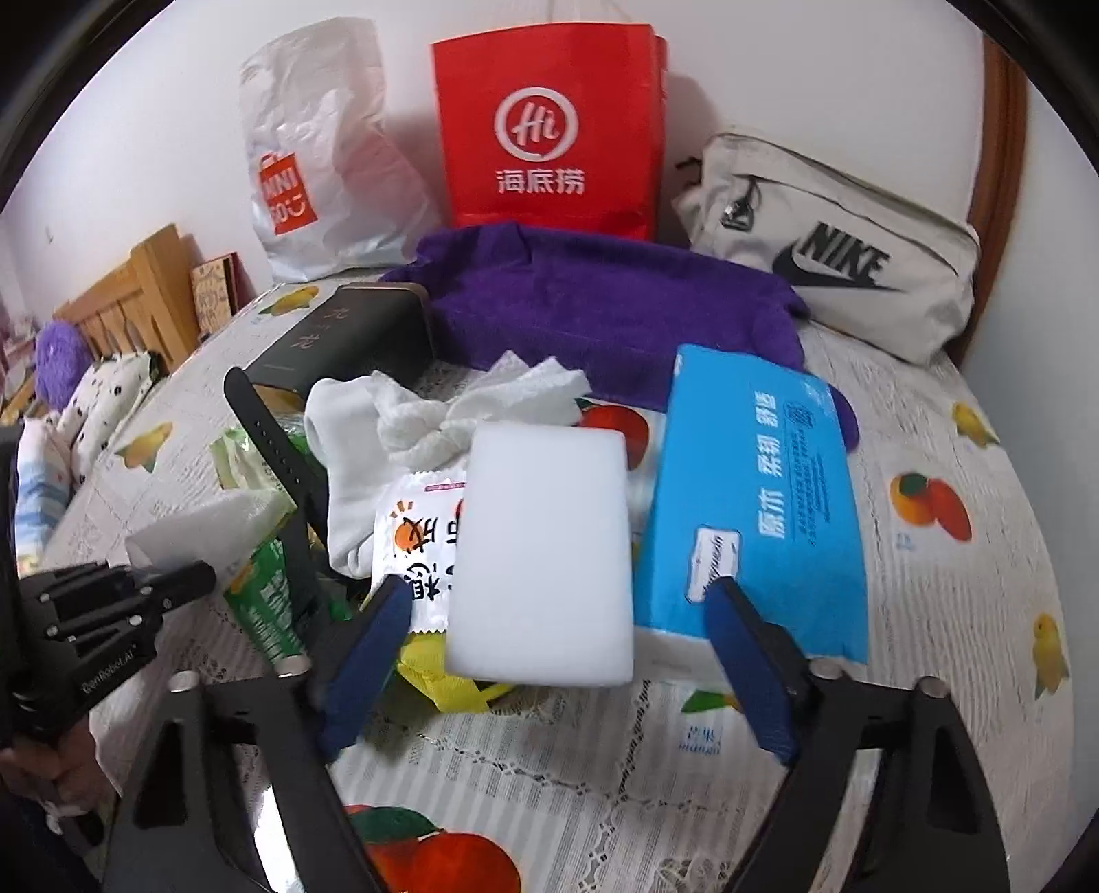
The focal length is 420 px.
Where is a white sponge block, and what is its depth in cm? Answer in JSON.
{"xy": [540, 596], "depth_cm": 11.2}
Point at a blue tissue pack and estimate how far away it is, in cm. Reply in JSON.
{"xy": [753, 500], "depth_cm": 13.9}
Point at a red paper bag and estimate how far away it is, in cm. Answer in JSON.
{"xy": [551, 116], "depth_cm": 30.7}
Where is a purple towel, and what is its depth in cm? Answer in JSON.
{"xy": [608, 305], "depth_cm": 34.4}
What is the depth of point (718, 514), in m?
0.137
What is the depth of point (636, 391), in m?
0.254
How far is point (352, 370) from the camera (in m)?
0.213
